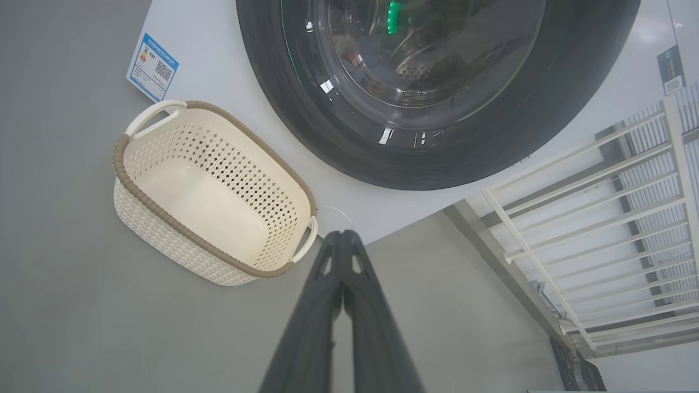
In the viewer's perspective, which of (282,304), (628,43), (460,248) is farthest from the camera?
(460,248)

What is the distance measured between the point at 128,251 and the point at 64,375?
0.155 meters

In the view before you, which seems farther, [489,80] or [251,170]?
[251,170]

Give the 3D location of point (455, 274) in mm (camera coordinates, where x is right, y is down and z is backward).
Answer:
(455, 337, -1165)

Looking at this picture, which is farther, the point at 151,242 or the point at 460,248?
the point at 460,248

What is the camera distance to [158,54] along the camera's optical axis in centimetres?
42.2

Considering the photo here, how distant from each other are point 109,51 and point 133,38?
7.0 centimetres

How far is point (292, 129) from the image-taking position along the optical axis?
0.425 metres

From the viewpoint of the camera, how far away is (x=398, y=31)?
37.9 centimetres

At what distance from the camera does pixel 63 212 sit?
1.113ft

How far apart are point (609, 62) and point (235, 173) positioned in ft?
1.888

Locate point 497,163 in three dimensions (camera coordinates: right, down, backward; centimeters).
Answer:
(21.3, -4.7, -38.4)

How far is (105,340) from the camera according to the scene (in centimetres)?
31.4

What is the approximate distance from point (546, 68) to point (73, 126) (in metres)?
0.670

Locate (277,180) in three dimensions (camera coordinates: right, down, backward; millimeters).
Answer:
(-138, -31, -517)

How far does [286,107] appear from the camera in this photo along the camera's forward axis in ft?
1.326

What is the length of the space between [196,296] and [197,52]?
1.248 ft

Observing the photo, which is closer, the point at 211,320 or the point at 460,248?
the point at 211,320

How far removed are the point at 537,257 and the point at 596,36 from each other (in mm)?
1680

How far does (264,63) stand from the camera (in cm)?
37.2

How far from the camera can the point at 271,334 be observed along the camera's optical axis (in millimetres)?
469

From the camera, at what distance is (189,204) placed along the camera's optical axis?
0.477 m

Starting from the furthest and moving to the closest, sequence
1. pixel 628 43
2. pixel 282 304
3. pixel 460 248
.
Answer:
1. pixel 460 248
2. pixel 282 304
3. pixel 628 43
